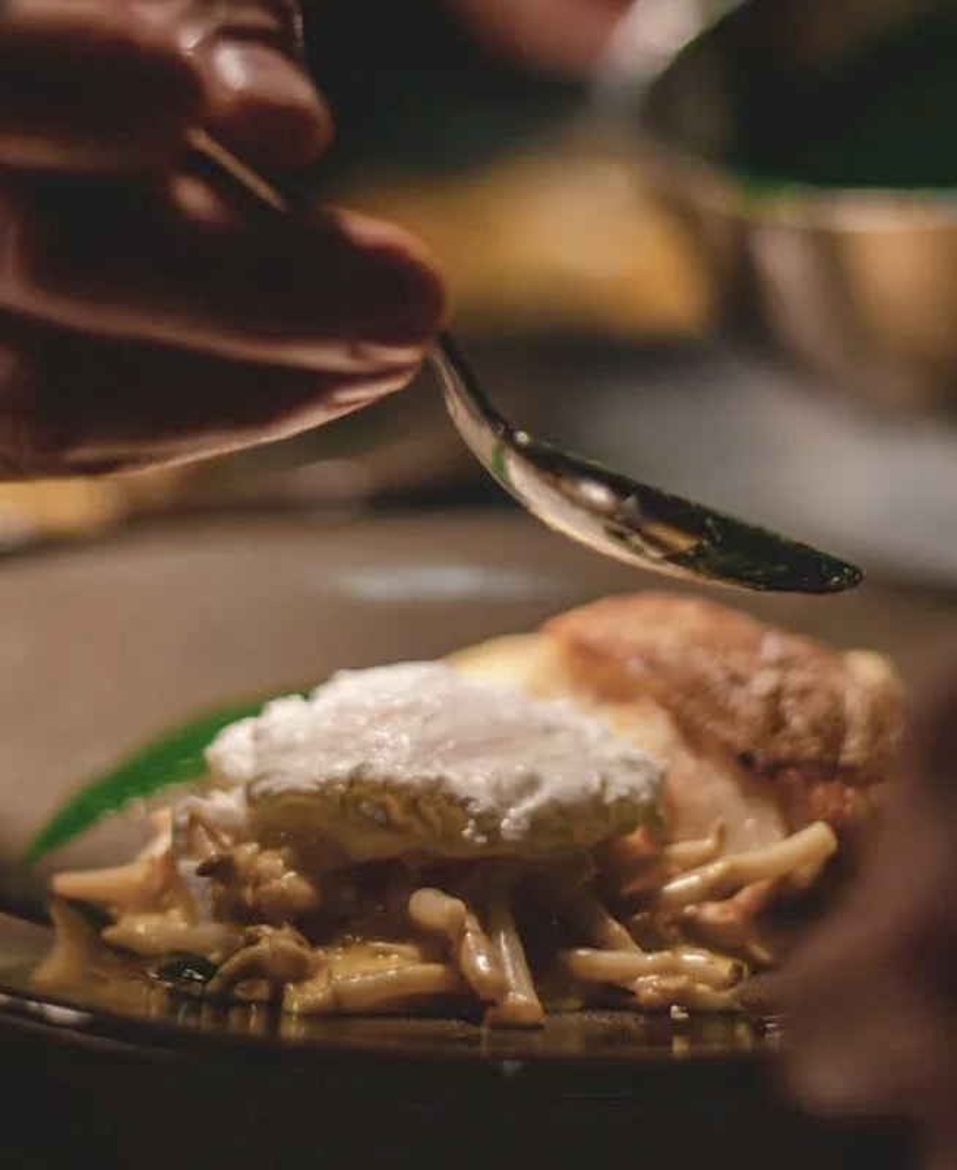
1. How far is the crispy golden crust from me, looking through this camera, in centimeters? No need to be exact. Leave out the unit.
50
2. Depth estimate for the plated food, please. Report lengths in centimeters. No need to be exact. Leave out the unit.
45
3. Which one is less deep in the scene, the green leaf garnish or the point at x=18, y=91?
point at x=18, y=91
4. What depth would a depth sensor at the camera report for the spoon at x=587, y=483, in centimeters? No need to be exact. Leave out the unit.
46
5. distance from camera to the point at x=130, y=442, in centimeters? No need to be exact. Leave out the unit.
47
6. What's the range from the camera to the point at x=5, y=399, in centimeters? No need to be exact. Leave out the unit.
46
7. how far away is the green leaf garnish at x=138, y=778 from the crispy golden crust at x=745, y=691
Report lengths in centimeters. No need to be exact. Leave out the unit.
10
